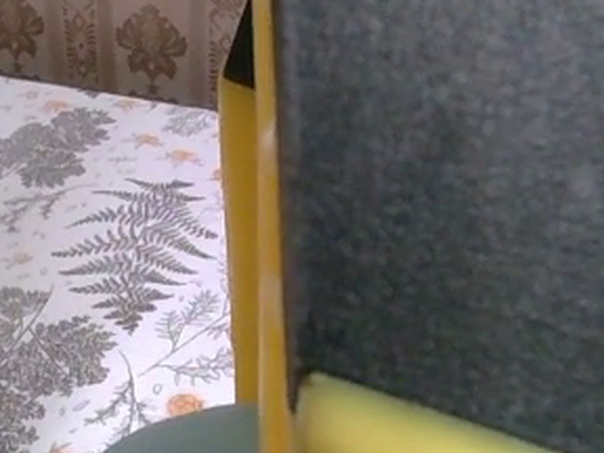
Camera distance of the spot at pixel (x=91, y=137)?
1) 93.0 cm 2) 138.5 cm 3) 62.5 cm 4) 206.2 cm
3)
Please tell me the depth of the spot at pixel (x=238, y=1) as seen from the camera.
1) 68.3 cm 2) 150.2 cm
1)
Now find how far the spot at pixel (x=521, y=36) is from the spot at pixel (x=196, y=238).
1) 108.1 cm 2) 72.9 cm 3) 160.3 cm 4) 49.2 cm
4)
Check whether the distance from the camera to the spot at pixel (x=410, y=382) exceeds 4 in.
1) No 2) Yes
1)
